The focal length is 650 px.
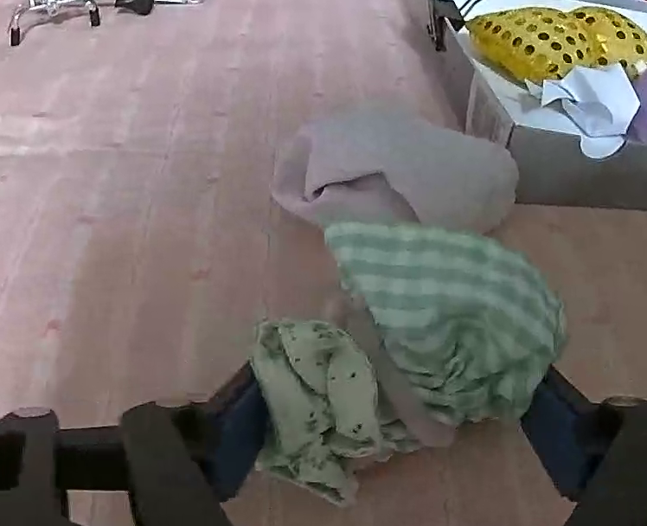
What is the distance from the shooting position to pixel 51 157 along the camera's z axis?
0.25 meters

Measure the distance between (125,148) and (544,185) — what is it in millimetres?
171

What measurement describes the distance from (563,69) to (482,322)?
224 mm

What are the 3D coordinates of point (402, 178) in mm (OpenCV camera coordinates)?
(23, -25, 186)

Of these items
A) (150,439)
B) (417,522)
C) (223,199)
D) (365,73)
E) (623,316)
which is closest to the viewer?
(150,439)

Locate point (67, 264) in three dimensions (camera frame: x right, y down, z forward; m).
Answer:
(-0.086, 0.001, 0.205)

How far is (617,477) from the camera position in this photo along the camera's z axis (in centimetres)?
7.5

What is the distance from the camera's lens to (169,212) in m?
0.23

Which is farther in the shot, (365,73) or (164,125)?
(365,73)

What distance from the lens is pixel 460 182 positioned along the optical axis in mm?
201

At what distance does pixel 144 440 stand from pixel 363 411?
54mm

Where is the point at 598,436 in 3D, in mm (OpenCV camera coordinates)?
(46, 31, 101)

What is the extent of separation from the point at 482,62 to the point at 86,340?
0.819 feet

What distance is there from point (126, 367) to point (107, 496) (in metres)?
0.04

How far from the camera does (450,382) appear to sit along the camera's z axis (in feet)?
0.42

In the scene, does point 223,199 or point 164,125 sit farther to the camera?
point 164,125

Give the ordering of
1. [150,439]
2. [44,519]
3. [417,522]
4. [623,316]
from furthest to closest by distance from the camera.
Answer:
[623,316] > [417,522] > [150,439] > [44,519]

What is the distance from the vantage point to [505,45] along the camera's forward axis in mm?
320

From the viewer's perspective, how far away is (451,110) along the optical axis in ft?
0.99

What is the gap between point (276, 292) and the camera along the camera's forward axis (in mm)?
205

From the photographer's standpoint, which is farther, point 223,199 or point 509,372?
point 223,199

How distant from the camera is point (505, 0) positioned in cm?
40.3

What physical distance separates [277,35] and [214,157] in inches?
5.12
